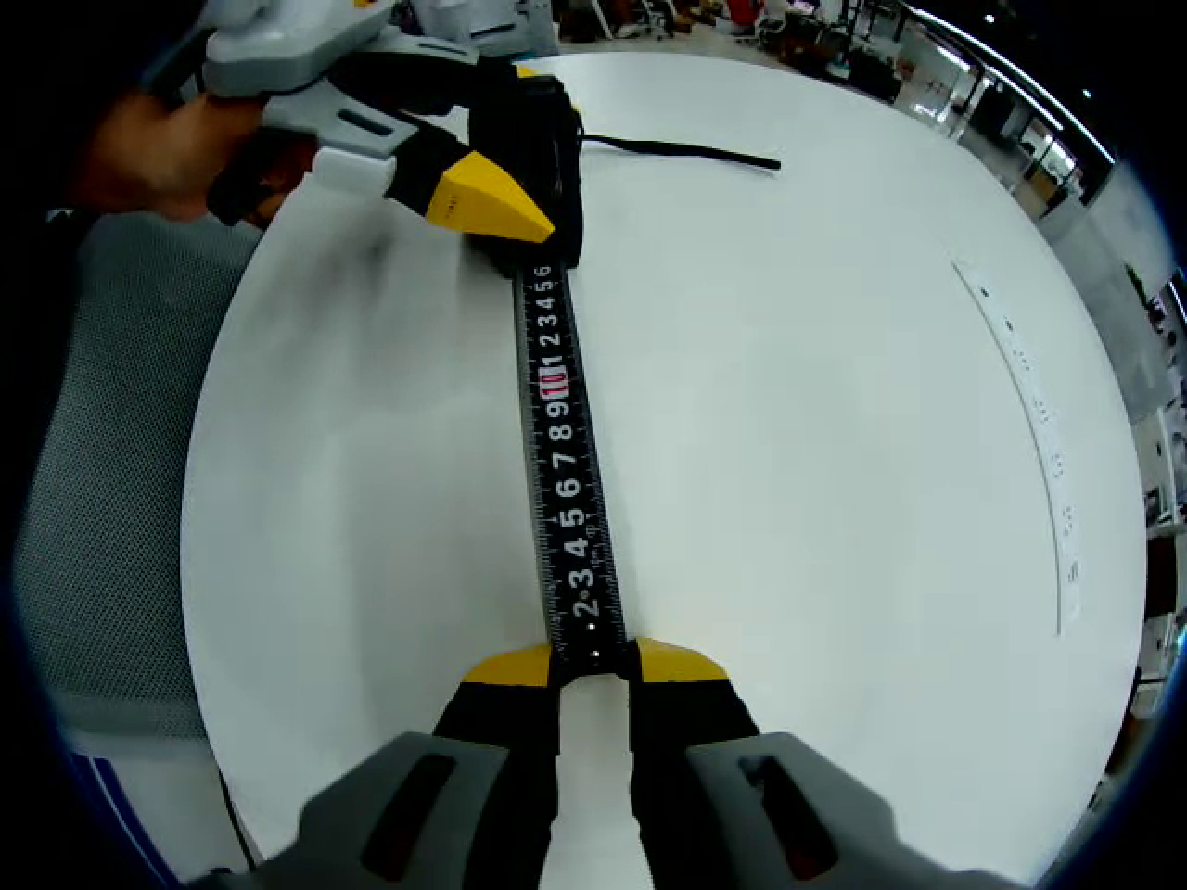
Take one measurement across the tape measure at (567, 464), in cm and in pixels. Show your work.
Actual span ≈ 2.3 cm
Endpoints: (527, 471), (595, 460)
Apparent span = √((595 - 527)² + (471 - 460)²) = 69 px
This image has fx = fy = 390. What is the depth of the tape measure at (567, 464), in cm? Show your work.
Depth = focal length · actual span / apparent span = 390 · 2.3 / 69 = 13.0 cm
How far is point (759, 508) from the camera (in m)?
0.14
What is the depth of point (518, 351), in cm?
14.7
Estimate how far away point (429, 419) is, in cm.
15.4
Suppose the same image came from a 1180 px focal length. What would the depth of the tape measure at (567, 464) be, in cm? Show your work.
Depth = focal length · actual span / apparent span = 1180 · 2.3 / 69 = 39.3 cm
